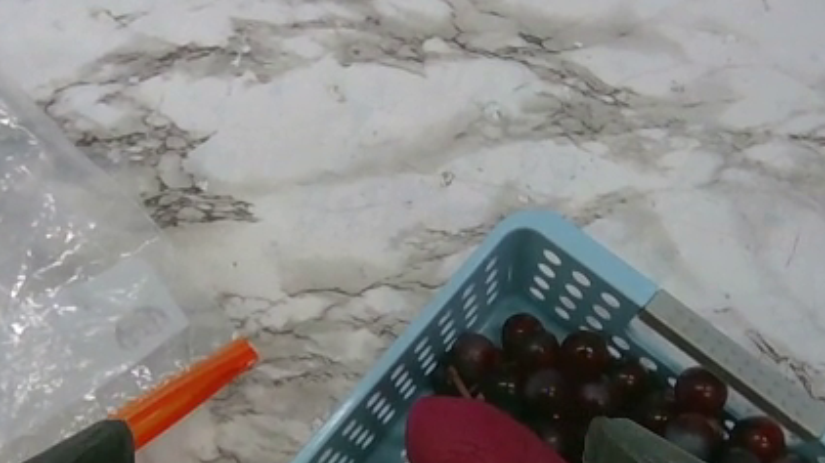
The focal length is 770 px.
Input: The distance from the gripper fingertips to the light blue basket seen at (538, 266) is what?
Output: 202 mm.
